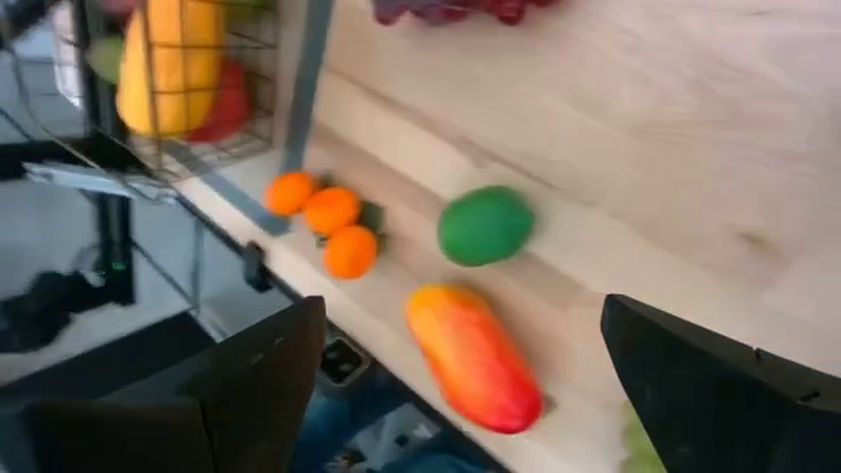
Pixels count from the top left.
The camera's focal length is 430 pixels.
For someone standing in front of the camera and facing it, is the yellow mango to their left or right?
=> Right.
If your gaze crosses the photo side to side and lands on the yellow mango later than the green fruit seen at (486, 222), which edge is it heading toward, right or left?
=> Left.
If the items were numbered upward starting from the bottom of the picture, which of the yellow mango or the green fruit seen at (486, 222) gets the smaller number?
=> The green fruit.
